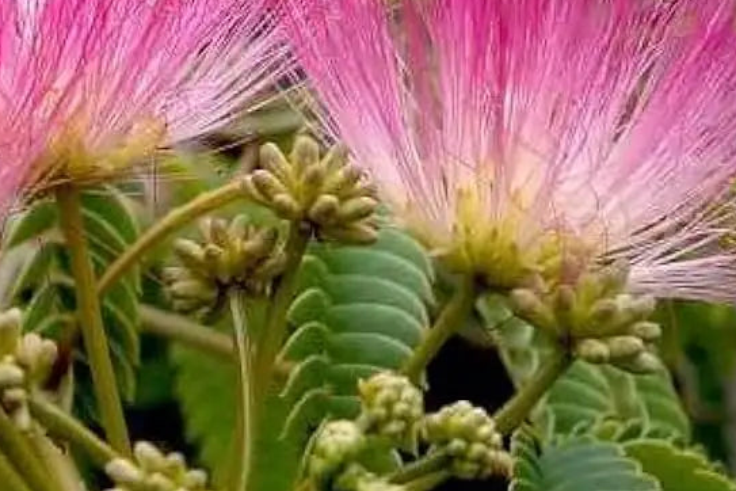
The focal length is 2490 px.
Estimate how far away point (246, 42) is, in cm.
22.4
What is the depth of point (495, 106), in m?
0.21
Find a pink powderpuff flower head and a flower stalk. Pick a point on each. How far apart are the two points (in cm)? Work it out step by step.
Pink powderpuff flower head: pixel (555, 87), depth ≈ 21.1 cm
Flower stalk: pixel (91, 316), depth ≈ 20.8 cm
Offset across the image ≈ 4.4 cm
Depth offset = 21.1 - 20.8 = 0.3 cm
Distance = √(offset across the image² + depth offset²) = √(4.4² + 0.3²) = 4.4 cm
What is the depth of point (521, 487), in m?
0.21
